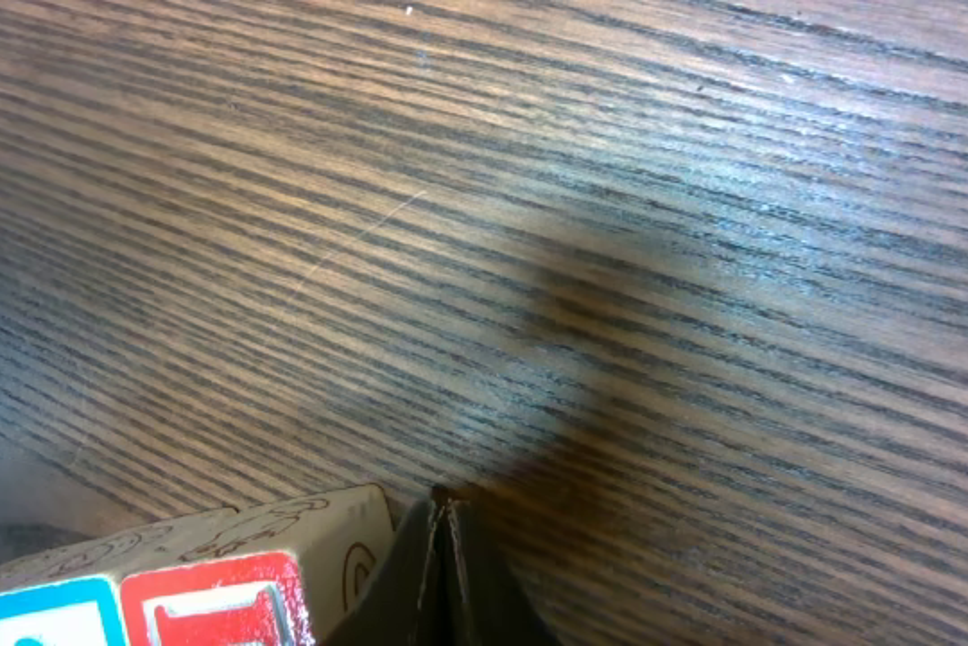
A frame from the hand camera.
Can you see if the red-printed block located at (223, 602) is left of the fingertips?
yes
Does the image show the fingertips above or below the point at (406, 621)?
above
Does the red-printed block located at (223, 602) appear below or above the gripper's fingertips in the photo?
below
